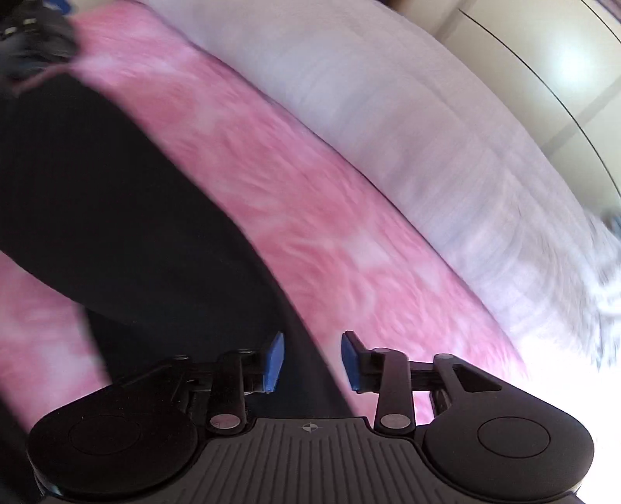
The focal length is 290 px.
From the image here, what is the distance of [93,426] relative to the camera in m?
0.044

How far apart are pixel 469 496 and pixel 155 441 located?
0.204ft

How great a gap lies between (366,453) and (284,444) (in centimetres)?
1.7

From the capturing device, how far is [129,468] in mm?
36

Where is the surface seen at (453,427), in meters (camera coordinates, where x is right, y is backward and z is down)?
(0.031, -0.053, 0.036)

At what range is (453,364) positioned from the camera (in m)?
0.087

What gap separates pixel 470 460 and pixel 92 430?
0.266 ft

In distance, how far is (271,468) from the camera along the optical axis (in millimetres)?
44

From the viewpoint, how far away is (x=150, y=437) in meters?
0.047

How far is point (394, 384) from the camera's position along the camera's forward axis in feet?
0.250

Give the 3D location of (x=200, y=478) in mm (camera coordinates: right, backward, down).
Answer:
(-21, -39, 38)

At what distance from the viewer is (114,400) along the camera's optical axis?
56 mm

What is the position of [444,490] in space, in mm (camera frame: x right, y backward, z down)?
(23, -36, 39)

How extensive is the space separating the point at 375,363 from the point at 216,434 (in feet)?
0.222

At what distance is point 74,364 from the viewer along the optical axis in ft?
0.563

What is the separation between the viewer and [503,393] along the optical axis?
0.061 meters
